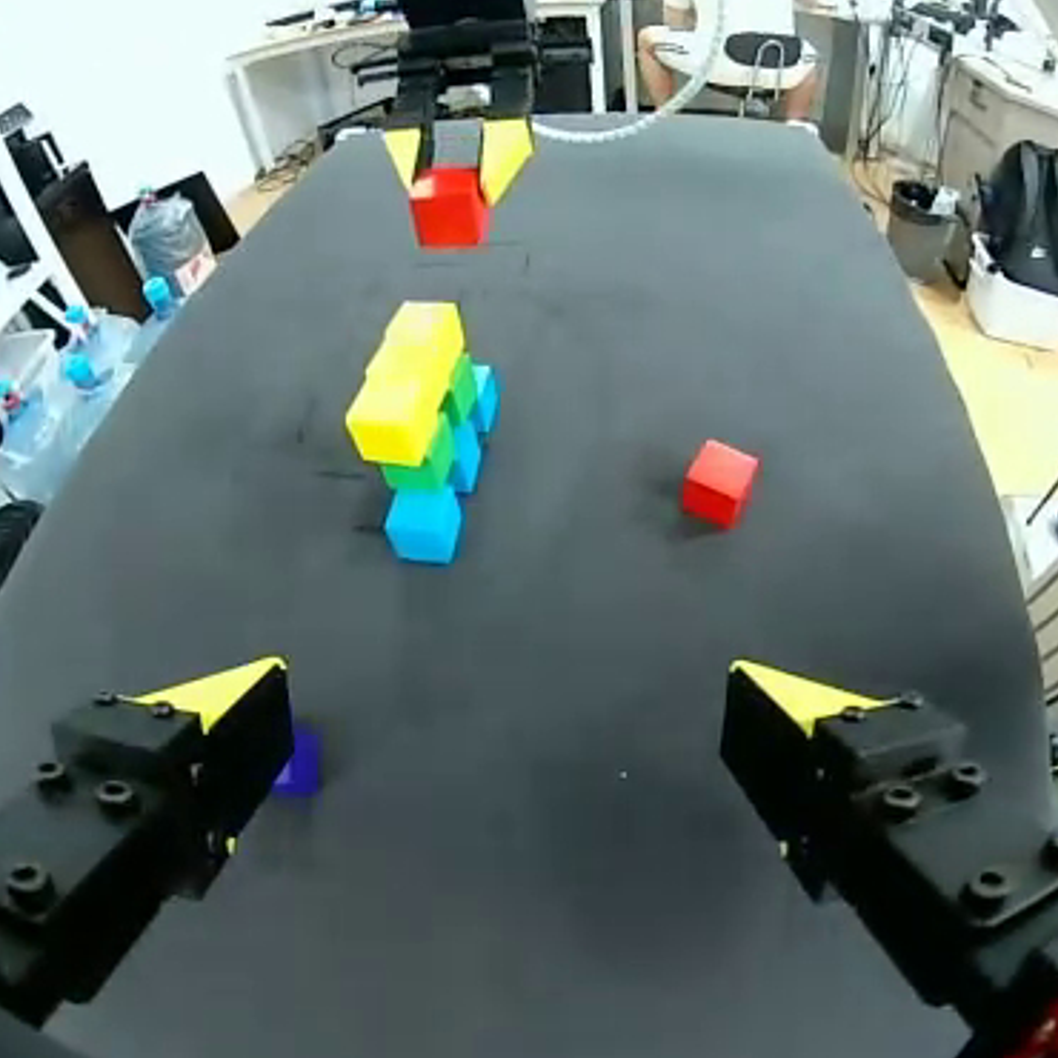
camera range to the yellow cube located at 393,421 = 268 millimeters.
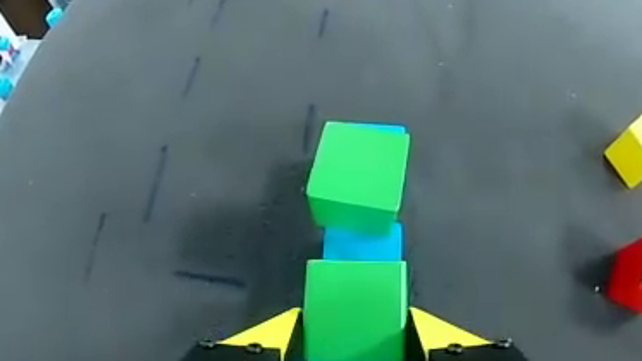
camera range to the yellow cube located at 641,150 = 164 millimeters.
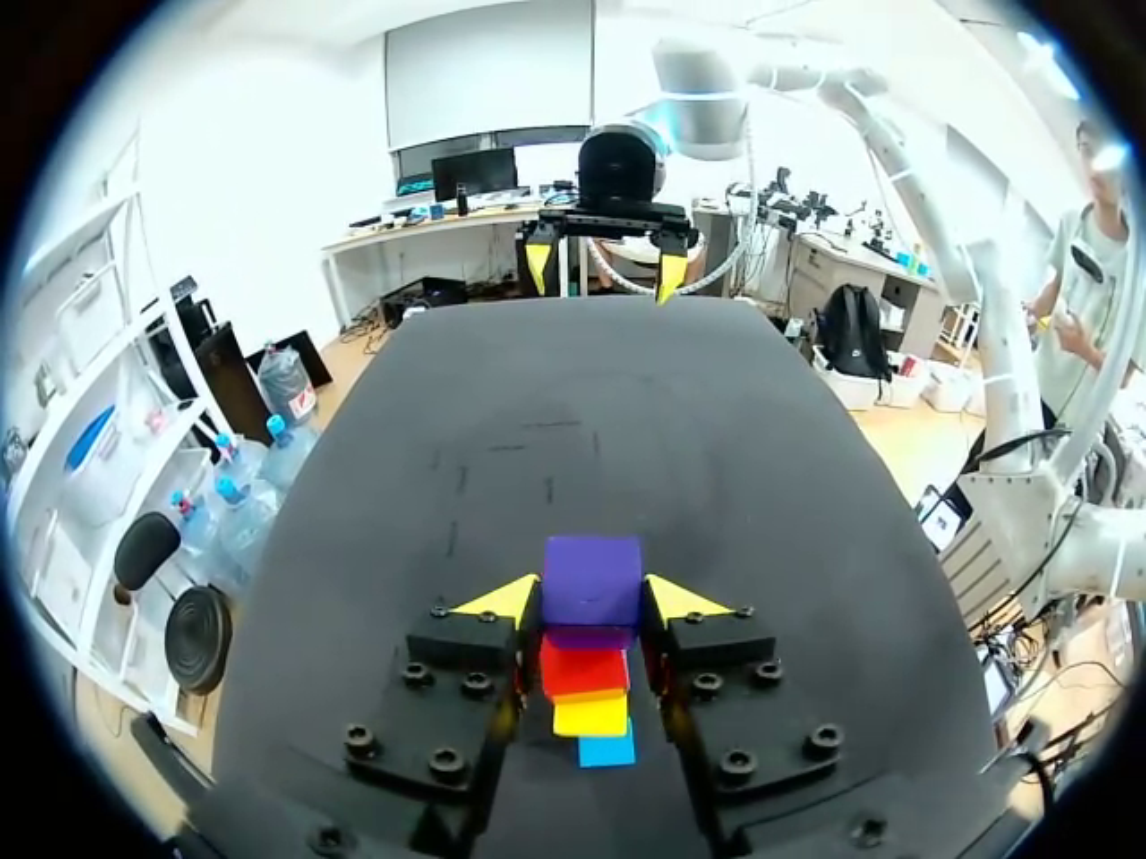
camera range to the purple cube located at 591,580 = 105 millimeters.
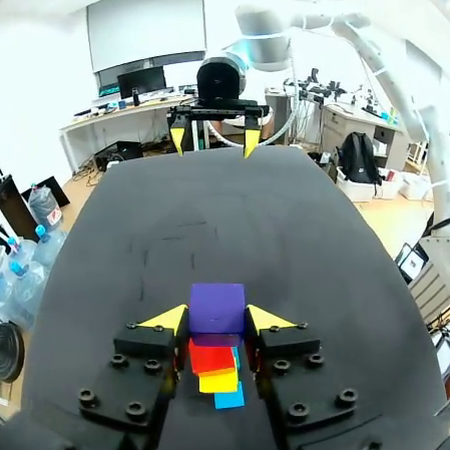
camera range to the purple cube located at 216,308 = 103 millimeters.
